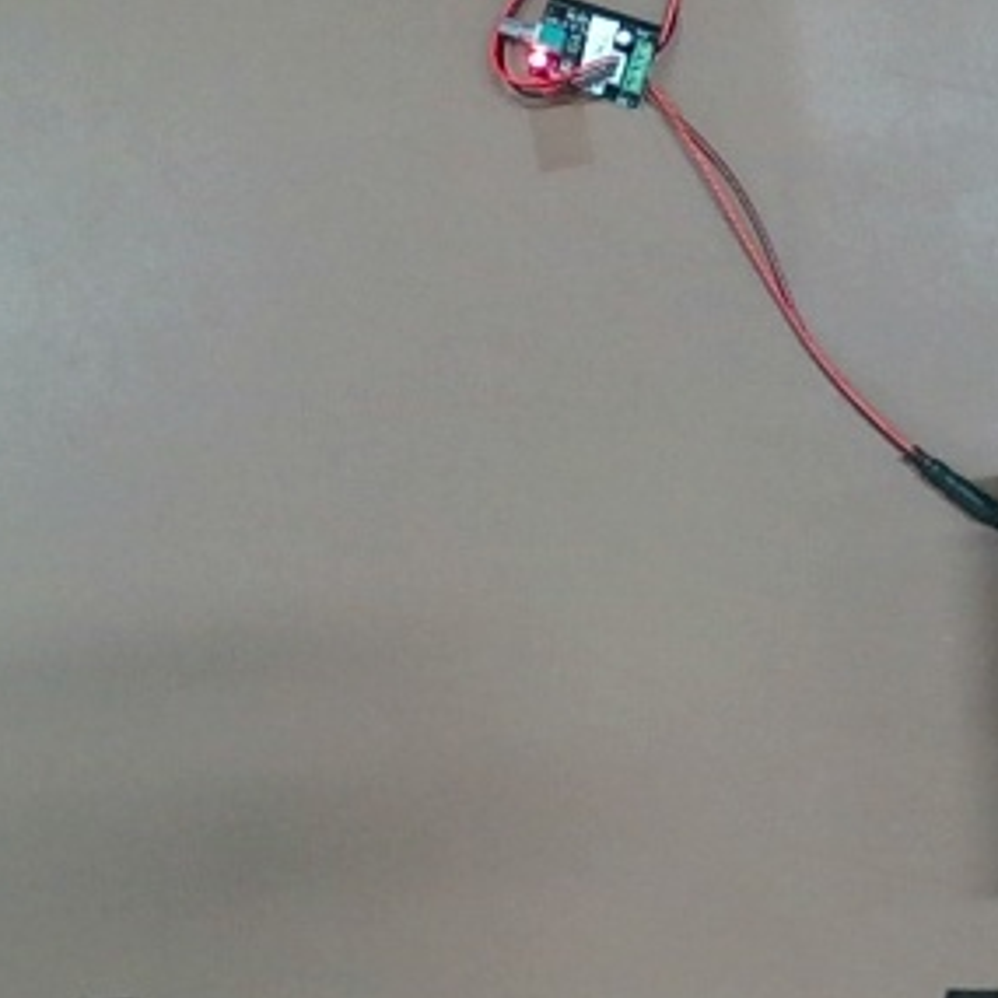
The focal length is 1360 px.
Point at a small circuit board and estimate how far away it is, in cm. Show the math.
Position in the image: (576, 29)
Opposite edges: (537, 32), (650, 69)
Span in pixels = sqrt((650 - 537)**2 + (69 - 32)**2) = 119 px
True span ~ 4.9 cm
Distance = focal length * true span / span in pixels = 1360 * 4.9 / 119 = 56.0 cm
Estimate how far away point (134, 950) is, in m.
0.62
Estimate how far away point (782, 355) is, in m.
0.58
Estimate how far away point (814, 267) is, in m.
0.58
